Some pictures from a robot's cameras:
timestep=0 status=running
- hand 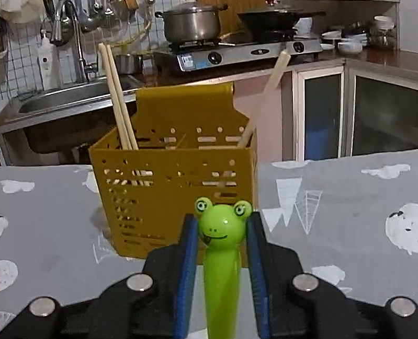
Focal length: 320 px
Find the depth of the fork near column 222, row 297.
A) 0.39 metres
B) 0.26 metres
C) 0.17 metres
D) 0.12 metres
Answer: D)
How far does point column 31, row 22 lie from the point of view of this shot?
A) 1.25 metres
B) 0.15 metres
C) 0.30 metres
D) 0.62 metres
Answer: A)
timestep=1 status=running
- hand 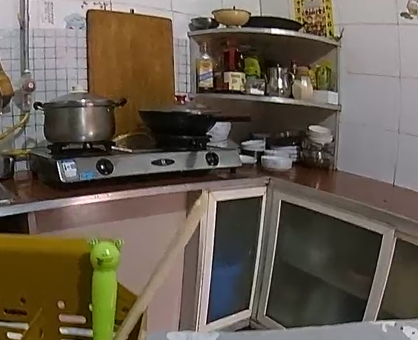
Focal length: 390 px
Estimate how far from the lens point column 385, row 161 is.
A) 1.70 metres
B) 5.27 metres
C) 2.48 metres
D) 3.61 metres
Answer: A)
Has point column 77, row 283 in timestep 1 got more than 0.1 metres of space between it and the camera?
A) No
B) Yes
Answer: B)
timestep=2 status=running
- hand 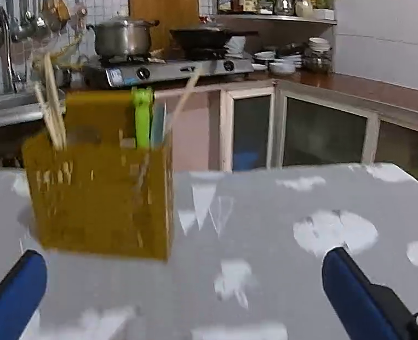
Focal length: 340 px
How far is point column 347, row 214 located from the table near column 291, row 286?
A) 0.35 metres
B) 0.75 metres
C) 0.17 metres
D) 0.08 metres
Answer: C)
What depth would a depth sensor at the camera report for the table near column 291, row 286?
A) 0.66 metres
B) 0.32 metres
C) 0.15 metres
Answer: B)
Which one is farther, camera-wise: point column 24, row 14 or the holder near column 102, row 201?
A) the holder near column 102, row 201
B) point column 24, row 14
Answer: B)
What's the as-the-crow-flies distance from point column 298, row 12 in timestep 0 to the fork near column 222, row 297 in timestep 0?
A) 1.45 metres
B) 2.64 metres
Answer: A)
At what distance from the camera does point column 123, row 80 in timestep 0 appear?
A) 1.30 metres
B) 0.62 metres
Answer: A)
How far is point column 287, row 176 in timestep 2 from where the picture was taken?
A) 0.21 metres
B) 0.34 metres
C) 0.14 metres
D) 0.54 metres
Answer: D)
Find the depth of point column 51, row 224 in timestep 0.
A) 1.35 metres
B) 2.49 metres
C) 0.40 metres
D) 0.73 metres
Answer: C)
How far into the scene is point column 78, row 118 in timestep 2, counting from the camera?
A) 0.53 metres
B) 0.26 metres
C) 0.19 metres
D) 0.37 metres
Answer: D)
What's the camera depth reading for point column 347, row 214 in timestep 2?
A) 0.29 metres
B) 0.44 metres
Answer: B)
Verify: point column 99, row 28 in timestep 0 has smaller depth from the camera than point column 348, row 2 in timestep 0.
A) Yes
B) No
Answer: A)
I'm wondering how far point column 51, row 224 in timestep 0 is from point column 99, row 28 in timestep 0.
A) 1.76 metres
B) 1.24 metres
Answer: B)
